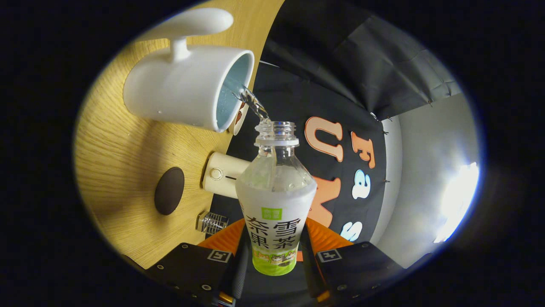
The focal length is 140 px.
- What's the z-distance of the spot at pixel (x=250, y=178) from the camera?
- Maybe 8.7 cm.
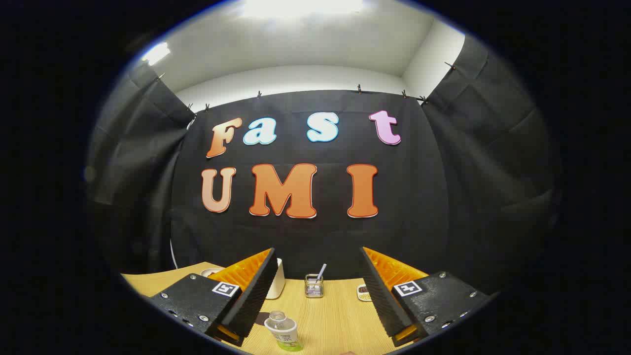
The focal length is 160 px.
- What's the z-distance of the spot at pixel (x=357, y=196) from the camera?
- Maybe 70.6 cm.
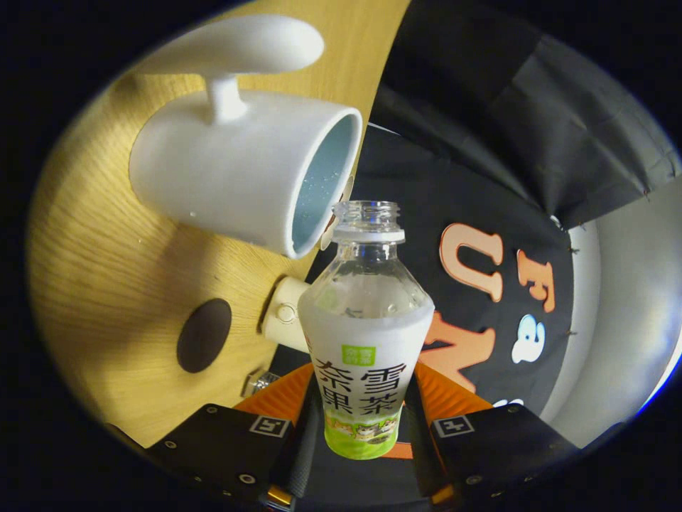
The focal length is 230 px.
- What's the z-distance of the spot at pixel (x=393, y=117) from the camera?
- Maybe 66.3 cm.
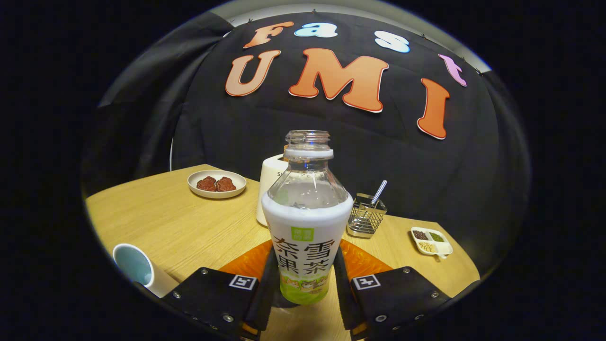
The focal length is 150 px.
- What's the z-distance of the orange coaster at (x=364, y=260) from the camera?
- Maybe 9.5 cm.
